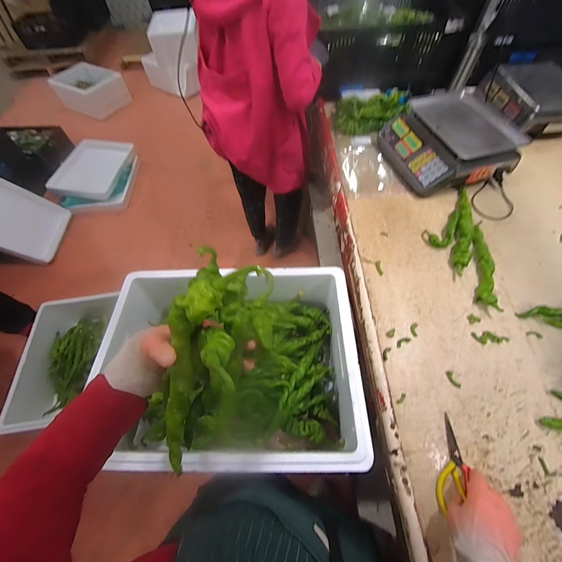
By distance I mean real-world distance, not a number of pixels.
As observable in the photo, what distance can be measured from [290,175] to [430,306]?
804mm

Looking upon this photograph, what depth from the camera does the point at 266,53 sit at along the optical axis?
2.614 feet

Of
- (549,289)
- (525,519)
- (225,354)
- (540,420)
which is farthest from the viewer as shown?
(549,289)

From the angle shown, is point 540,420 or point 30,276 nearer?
point 540,420

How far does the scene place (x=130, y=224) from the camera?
2031 millimetres

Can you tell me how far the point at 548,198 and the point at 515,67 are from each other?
0.766m

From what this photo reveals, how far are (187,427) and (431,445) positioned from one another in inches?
18.60

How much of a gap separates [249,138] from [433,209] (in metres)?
0.685

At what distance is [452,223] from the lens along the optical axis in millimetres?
805

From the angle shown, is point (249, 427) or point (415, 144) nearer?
point (249, 427)

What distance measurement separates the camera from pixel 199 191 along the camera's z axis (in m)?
2.215

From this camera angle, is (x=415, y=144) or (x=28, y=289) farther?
(x=28, y=289)

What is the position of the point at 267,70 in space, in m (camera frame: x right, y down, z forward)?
(-0.042, -0.655, 0.826)

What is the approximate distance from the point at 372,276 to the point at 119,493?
1.421m

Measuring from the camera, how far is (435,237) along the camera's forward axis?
0.770m

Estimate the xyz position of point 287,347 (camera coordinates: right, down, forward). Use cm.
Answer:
(1.8, 18.6, 74.6)

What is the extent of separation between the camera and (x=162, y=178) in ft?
7.468

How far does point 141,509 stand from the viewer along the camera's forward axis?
1.151 m

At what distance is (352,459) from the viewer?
19.20 inches

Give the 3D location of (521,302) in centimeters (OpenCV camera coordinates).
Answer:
(63.0, 5.6, 69.6)

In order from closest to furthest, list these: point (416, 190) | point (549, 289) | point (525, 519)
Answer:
1. point (525, 519)
2. point (549, 289)
3. point (416, 190)

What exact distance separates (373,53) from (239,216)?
129.4 cm

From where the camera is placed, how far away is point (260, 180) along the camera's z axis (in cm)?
113.6
